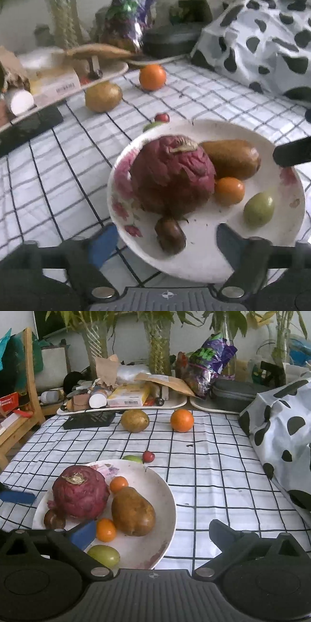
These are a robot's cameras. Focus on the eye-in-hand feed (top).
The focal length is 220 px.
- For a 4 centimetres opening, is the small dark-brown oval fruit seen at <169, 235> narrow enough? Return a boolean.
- true
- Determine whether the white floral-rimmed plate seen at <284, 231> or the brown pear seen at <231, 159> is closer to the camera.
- the white floral-rimmed plate
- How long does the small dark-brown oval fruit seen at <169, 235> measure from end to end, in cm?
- 3.2 centimetres
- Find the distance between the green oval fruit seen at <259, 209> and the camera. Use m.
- 0.191 metres
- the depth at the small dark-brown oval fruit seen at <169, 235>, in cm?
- 17.1 centimetres
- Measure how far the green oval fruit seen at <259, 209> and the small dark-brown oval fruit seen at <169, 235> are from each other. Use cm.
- 8.8 centimetres
